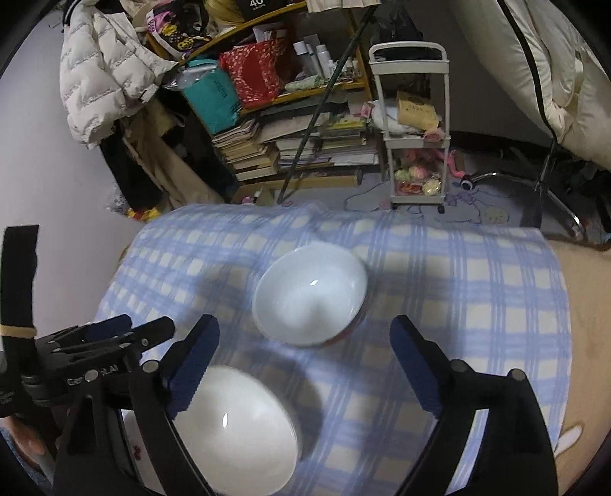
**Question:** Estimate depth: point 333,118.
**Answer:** The camera is 78.7 cm from point 333,118.

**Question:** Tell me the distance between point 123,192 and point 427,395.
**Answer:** Around 126.3 cm, point to point.

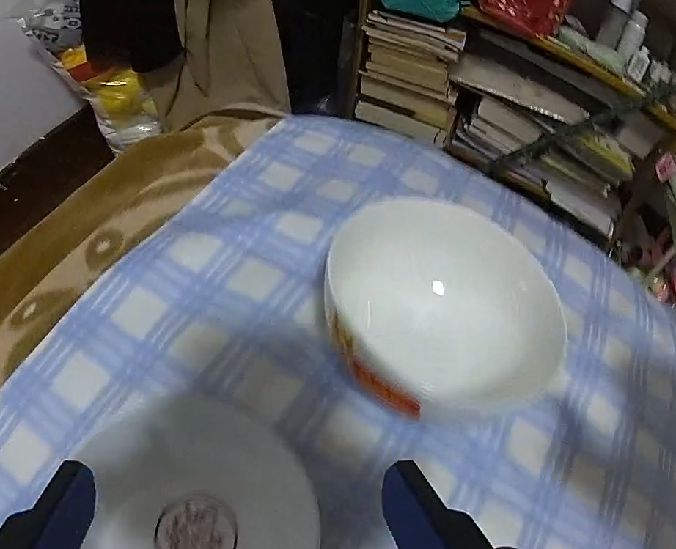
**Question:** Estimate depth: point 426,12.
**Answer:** The camera is 74.1 cm from point 426,12.

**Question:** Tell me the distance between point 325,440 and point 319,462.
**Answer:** Around 1.2 cm, point to point.

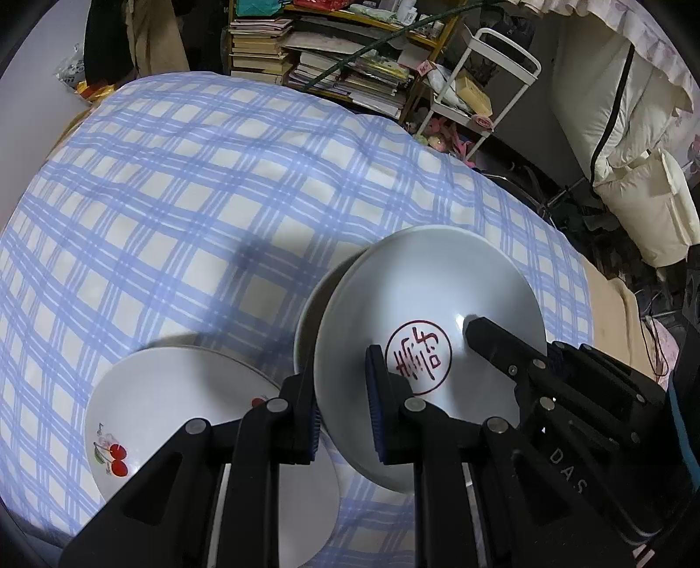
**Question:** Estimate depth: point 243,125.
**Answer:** The camera is 24.4 cm from point 243,125.

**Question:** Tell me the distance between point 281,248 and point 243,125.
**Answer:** Around 16.3 cm, point to point.

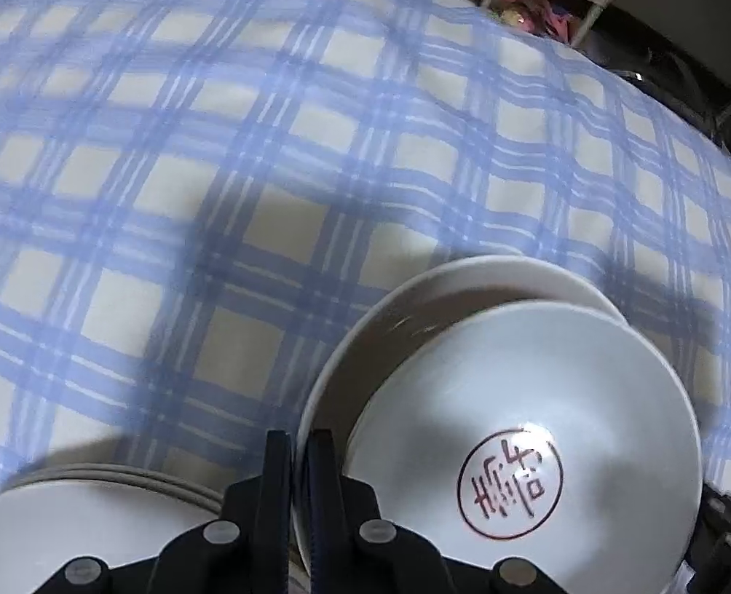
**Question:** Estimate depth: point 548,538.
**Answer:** The camera is 13.7 cm from point 548,538.

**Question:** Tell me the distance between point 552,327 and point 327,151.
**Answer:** Around 12.7 cm, point to point.

